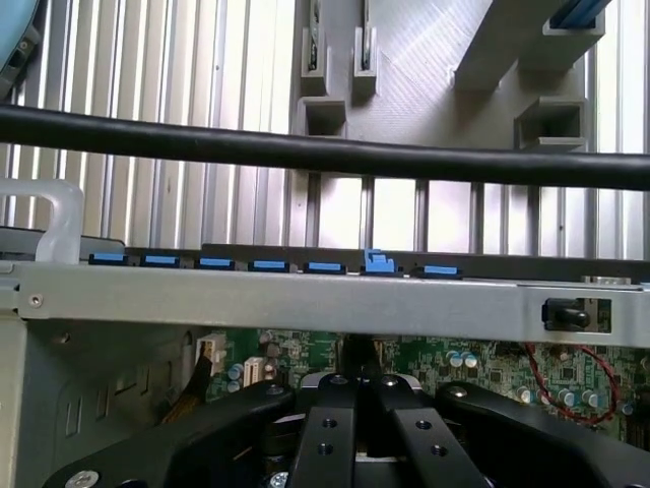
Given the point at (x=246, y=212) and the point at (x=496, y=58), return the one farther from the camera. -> the point at (x=246, y=212)
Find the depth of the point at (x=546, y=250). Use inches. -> 11.1 inches
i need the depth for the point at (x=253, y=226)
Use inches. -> 11.6 inches
